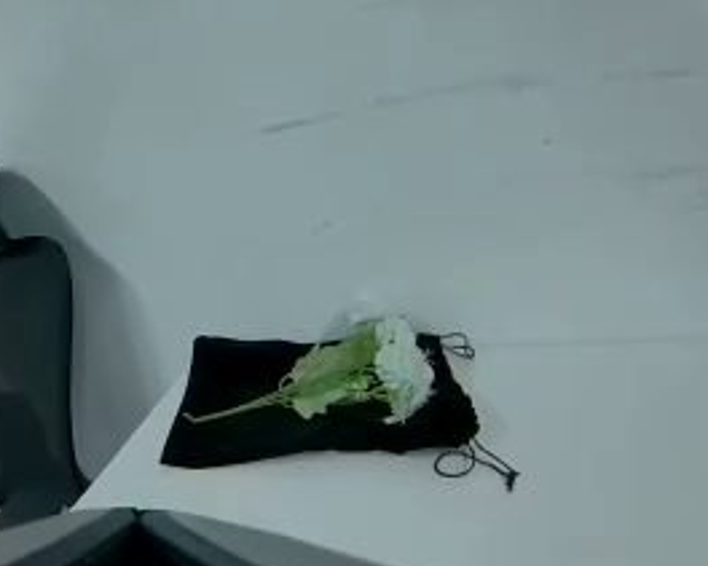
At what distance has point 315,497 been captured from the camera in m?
0.35

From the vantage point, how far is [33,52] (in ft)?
1.46

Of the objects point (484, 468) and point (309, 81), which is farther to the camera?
point (309, 81)

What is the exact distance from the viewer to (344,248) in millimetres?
538

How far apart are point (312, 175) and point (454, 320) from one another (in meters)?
0.25

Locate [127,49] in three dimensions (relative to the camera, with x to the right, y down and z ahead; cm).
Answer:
(-26.5, -32.4, 45.0)

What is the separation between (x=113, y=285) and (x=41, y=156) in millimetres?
250

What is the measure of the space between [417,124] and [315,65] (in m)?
0.13

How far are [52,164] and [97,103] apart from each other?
0.14 meters

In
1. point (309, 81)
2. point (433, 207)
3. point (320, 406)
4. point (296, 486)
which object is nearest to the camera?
point (296, 486)

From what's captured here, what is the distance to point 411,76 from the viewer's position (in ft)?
1.52

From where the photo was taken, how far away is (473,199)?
1.675 feet

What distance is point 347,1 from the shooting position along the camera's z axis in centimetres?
43.6

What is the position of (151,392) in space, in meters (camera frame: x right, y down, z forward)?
(-0.348, 0.201, 0.653)

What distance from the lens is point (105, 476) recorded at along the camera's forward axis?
34.5 centimetres

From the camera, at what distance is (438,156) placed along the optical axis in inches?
19.50

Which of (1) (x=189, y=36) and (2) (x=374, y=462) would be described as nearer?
(2) (x=374, y=462)

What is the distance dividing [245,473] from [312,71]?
1.455ft

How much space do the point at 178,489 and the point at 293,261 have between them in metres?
0.32

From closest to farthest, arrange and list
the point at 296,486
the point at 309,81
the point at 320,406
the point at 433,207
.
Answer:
1. the point at 296,486
2. the point at 320,406
3. the point at 309,81
4. the point at 433,207

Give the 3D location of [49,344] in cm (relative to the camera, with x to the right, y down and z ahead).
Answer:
(-46.9, 9.7, 51.5)

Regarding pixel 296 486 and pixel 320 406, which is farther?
pixel 320 406

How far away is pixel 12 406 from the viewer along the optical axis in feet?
1.73
